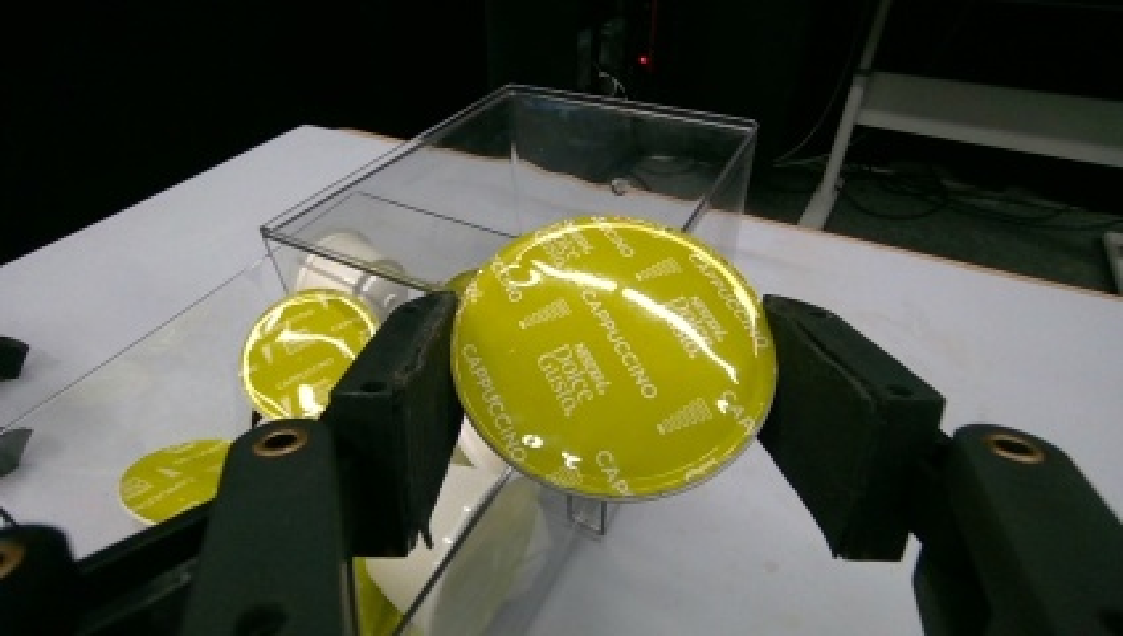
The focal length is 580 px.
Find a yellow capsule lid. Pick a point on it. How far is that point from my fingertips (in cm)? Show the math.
Where the fingertips would meet: at (606, 351), depth ~ 11.2 cm
Yellow capsule lid: at (610, 359), depth ~ 8.1 cm
Ahead = object depth - fingertip depth = 8.1 - 11.2 = -3.1 cm
Right of the fingertips ~ -0.2 cm
Down from the fingertips ~ -0.1 cm
Distance = sqrt(ahead**2 + right**2 + down**2) = sqrt((-3.1)**2 + (-0.2)**2 + (-0.1)**2) = 3.1 cm
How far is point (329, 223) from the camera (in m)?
0.244
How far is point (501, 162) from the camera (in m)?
0.365
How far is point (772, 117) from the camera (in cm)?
148.1
